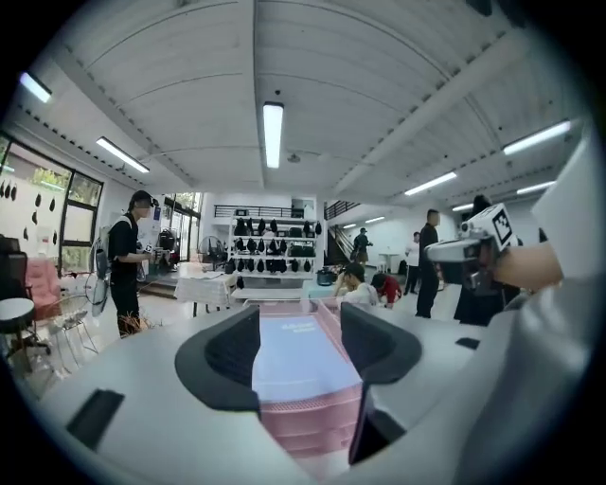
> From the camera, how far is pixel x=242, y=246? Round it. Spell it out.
two hundred seventy-six centimetres
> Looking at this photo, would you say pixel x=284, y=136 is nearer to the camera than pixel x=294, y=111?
no
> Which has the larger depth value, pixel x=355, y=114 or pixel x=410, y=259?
pixel x=410, y=259
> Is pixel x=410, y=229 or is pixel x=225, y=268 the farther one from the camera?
pixel x=410, y=229
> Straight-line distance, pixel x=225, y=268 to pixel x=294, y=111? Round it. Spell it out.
two hundred fifty-four centimetres
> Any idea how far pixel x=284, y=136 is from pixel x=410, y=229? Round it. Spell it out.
five hundred thirteen centimetres
